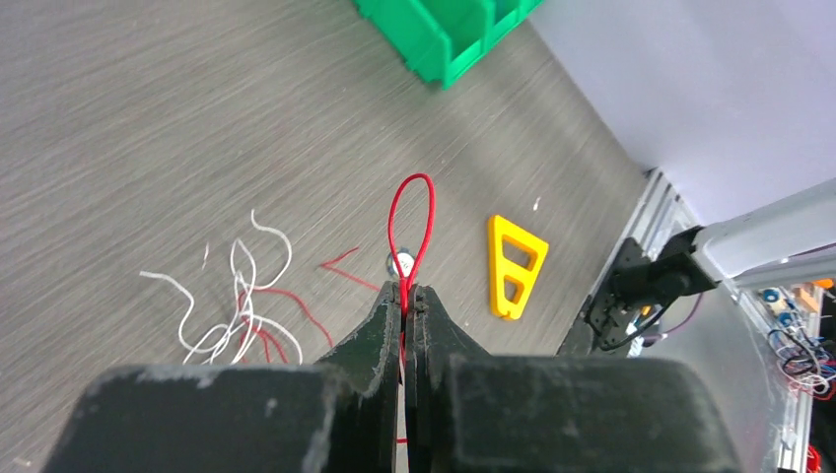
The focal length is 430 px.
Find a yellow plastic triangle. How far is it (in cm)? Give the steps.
Pixel: (503, 232)
Edges: (518, 227), (518, 318)
Apparent size = 318 - 227 = 91 px
Physical size: about 12.3 cm
Depth = focal length * physical size / apparent size = 430 * 12.3 / 91 = 58.1 cm
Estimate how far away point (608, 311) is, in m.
0.632
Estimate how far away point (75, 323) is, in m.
0.330
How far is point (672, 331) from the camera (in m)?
0.716
